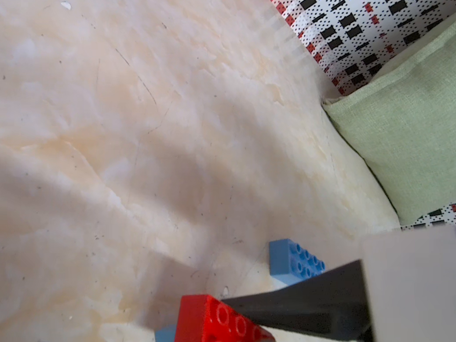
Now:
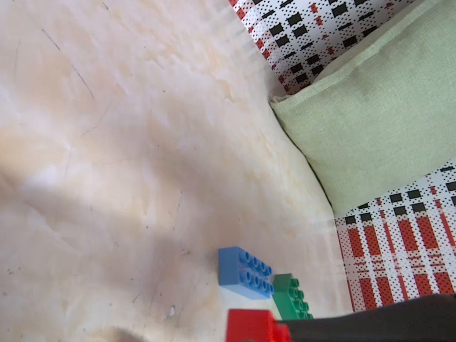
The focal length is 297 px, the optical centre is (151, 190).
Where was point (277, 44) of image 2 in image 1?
[330, 47]
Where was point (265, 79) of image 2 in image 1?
[317, 82]
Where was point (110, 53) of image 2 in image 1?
[168, 65]
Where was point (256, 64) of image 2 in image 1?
[306, 68]
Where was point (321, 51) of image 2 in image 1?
[378, 50]
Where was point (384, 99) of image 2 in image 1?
[452, 95]
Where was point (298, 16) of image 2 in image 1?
[352, 17]
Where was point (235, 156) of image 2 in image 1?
[286, 156]
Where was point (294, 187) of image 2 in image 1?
[351, 190]
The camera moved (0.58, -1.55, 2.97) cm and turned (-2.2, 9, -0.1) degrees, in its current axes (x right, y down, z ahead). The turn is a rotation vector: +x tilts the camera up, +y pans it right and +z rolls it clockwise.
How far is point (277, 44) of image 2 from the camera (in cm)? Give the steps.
Same point in image 1: (330, 47)
Lens distortion: small, but non-square pixels can throw off triangulation
Depth: about 59.9 cm
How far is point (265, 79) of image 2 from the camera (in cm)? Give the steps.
Same point in image 1: (317, 82)
Lens distortion: small, but non-square pixels can throw off triangulation
Depth: about 53.6 cm
